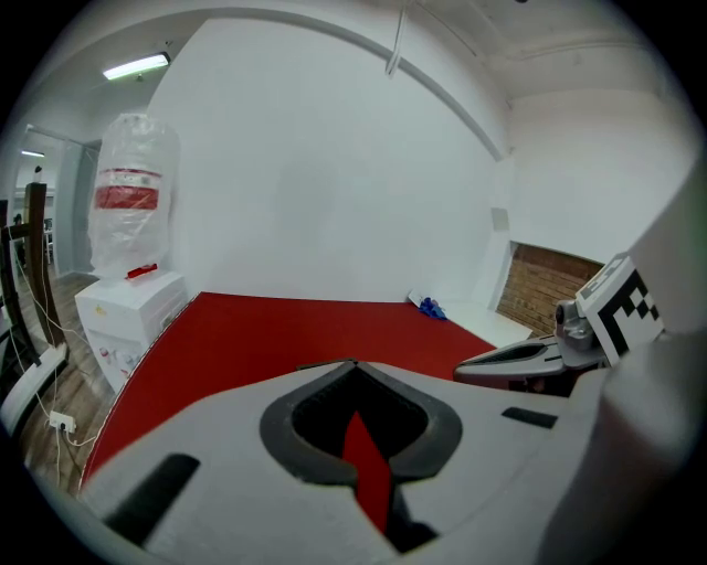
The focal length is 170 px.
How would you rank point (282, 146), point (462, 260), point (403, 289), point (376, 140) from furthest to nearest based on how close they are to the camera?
point (462, 260) → point (403, 289) → point (376, 140) → point (282, 146)

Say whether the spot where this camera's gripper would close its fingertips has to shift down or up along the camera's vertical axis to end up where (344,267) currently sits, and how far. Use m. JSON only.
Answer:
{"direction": "up", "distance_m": 0.122}

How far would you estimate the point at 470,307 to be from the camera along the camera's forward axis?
1194mm

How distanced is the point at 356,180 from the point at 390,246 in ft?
1.19

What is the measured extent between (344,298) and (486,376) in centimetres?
73.1

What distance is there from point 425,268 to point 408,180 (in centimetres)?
52.6

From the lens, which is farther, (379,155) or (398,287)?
(398,287)

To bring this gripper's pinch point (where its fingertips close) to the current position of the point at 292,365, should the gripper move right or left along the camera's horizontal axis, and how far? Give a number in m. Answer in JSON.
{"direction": "left", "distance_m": 0.152}

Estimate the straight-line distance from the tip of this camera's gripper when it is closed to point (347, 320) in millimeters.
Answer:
537

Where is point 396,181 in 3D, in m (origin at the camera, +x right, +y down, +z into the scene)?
(0.211, -0.504, 0.746)

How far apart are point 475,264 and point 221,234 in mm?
1696

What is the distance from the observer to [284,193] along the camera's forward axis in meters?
0.58

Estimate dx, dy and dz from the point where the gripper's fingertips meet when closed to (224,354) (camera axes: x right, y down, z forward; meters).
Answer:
(-0.312, 0.118, 0.208)

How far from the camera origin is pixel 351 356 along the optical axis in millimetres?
437

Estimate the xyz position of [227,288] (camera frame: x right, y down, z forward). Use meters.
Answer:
(-0.518, 0.026, 0.589)

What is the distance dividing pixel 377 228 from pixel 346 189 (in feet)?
0.77

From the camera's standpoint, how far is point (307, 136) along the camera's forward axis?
1.757 feet

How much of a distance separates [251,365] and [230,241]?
0.48 m

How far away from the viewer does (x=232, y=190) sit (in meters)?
0.50

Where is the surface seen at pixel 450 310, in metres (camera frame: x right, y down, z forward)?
(0.646, 0.191, 1.020)

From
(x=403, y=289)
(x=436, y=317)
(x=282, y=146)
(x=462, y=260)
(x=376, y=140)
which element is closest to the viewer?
(x=282, y=146)

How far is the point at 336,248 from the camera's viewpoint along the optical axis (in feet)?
2.40

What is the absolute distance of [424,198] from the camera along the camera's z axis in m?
0.84

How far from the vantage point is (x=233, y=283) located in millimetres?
595

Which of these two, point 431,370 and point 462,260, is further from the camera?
point 462,260

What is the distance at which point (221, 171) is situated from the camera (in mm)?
456

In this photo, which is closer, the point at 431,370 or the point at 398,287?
the point at 431,370
